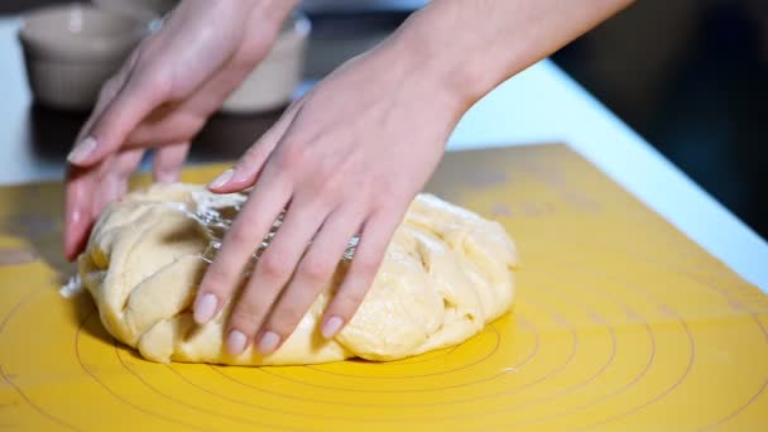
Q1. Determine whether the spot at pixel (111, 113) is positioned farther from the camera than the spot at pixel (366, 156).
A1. Yes.

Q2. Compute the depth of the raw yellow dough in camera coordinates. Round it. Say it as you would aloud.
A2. Eighty-seven centimetres.

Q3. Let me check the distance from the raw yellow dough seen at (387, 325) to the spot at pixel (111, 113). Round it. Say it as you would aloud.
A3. Twenty centimetres.

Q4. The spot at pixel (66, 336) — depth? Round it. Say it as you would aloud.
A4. Ninety centimetres.

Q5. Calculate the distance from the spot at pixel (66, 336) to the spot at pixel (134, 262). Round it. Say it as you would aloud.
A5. Six centimetres.

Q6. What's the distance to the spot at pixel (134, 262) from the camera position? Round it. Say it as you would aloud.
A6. Ninety centimetres.

